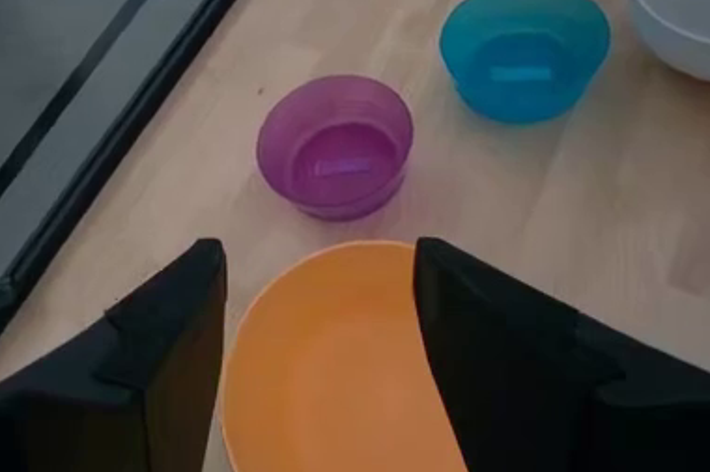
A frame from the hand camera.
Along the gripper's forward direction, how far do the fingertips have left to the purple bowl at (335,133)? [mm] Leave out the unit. 388
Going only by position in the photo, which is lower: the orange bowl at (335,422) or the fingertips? the orange bowl at (335,422)
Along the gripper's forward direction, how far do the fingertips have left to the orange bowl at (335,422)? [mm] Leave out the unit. 187
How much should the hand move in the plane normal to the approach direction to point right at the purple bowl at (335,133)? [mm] 41 right; 93 down
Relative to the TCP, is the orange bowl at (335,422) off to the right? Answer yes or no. yes
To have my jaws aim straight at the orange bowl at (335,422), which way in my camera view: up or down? down
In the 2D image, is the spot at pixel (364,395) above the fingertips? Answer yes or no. no
